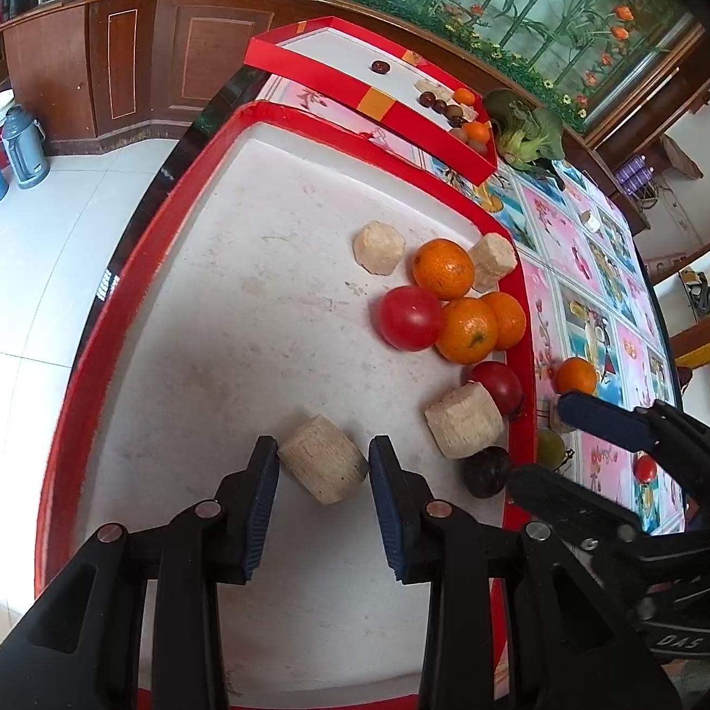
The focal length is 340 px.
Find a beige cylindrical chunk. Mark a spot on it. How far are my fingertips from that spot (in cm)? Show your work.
Where the fingertips would meet: at (321, 445), depth: about 13.1 cm
Beige cylindrical chunk: at (380, 247), depth: about 16.2 cm
Ahead = object depth - fingertip depth = 16.2 - 13.1 = 3.1 cm
Right of the fingertips: about 3.0 cm
Down from the fingertips: about -9.1 cm
Straight-line distance = sqrt(ahead^2 + right^2 + down^2) = sqrt(3.1^2 + 3.0^2 + (-9.1)^2) = 10.1 cm
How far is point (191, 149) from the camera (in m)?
0.173
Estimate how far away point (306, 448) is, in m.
0.111
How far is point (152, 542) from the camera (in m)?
0.068
